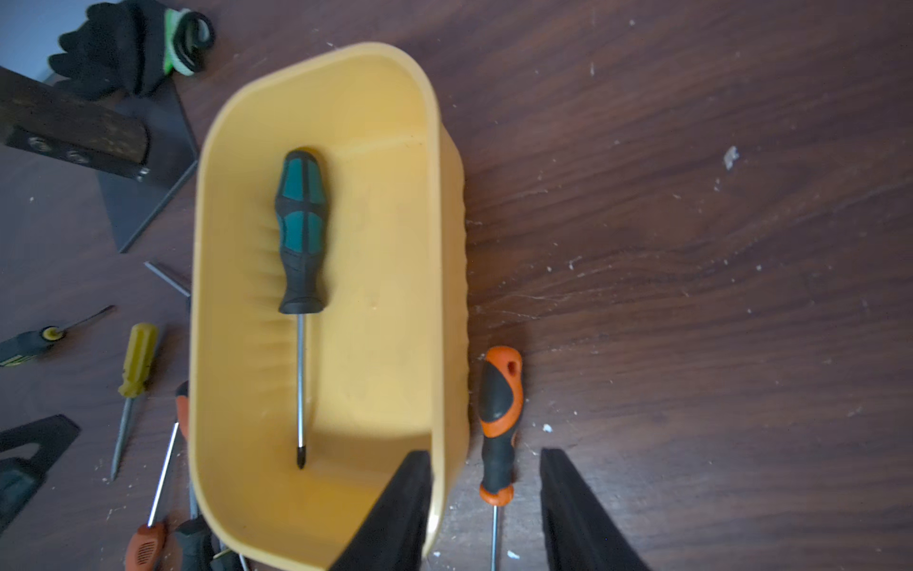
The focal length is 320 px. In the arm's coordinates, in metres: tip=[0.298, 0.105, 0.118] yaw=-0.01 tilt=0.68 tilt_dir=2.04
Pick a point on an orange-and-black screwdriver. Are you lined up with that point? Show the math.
Orange-and-black screwdriver: pixel (499, 410)
Where the gripper would land if it went straight down: (531, 402)
Offset right in the image ~ -0.012 m
Offset up in the image ~ 0.000 m
Image right, in the arm's axes = (cos(yaw), sin(yaw)) = (cos(-0.01), sin(-0.01)) = (1.000, -0.010)
Image up, in the arm's axes = (-sin(yaw), cos(yaw)) = (0.010, 1.000)
Move = offset right * image right + offset up * image up = -0.012 * (1.000, -0.010) + 0.000 * (0.010, 1.000) = (-0.012, 0.000) m
Goal = tip + move = (0.298, 0.105) + (-0.012, 0.000) = (0.286, 0.105) m
Distance to move = sqrt((-0.012)**2 + 0.000**2) = 0.012 m
Lined up (within 0.02 m)? 0.012 < 0.02, so yes
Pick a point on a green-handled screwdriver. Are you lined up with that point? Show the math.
Green-handled screwdriver: pixel (299, 232)
Where the gripper would land if it went straight down: (531, 402)
Offset right in the image ~ -0.152 m
Offset up in the image ~ 0.099 m
Image right, in the arm's axes = (cos(yaw), sin(yaw)) = (cos(-0.01), sin(-0.01)) = (1.000, -0.010)
Image up, in the arm's axes = (-sin(yaw), cos(yaw)) = (0.010, 1.000)
Move = offset right * image right + offset up * image up = -0.152 * (1.000, -0.010) + 0.099 * (0.010, 1.000) = (-0.151, 0.101) m
Goal = tip + move = (0.298, 0.105) + (-0.151, 0.101) = (0.147, 0.206) m
Distance to move = sqrt((-0.151)**2 + 0.101**2) = 0.182 m
Lined up (within 0.02 m)? 0.182 >= 0.02, so no
